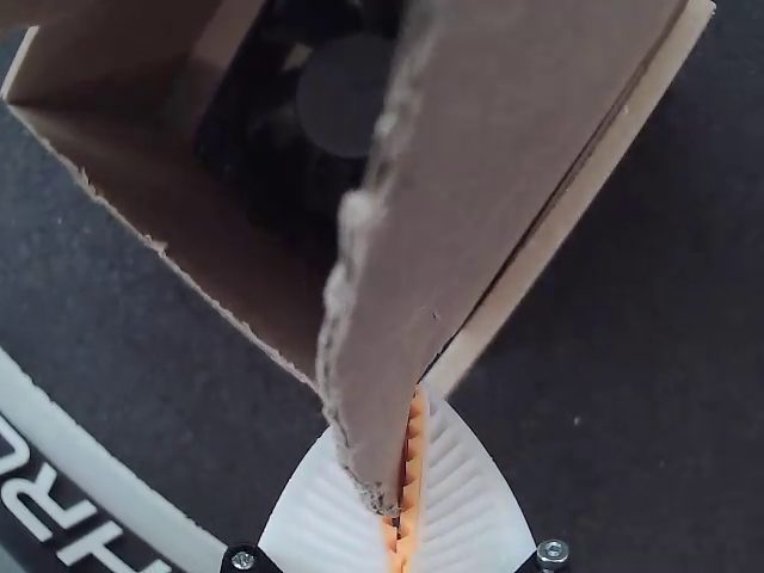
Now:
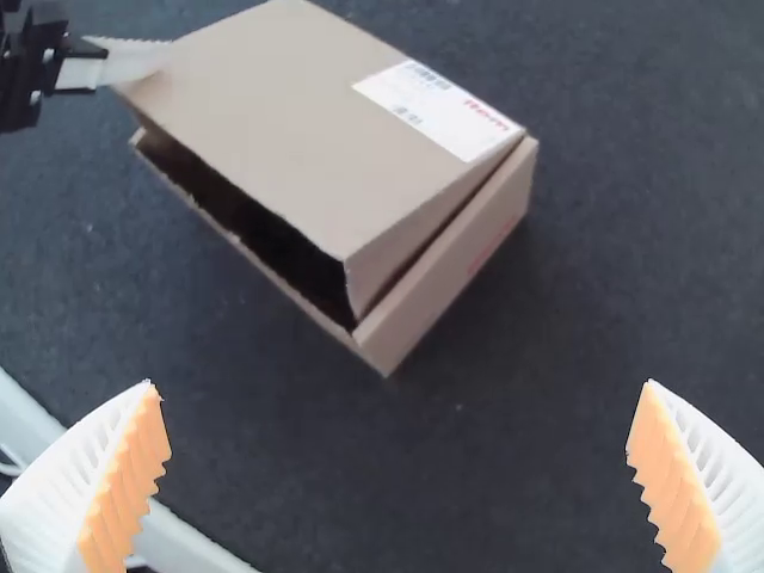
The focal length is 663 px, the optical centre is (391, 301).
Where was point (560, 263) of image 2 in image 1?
[745, 194]
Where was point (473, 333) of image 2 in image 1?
[607, 305]
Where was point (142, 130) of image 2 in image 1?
[30, 39]
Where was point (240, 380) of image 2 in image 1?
[253, 358]
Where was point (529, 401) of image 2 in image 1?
[680, 417]
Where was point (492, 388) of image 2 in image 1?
[629, 394]
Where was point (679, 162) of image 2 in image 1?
out of view
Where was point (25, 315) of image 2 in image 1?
out of view
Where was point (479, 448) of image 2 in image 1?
[601, 479]
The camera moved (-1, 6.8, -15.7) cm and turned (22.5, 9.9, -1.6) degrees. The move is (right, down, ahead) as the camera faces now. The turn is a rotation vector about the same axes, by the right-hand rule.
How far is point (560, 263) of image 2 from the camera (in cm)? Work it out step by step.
Match in image 1: (745, 194)
Lens distortion: too large to triangulate
Depth: about 36.6 cm
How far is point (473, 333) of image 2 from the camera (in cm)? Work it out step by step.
Match in image 1: (607, 305)
Lens distortion: too large to triangulate
Depth: about 36.2 cm
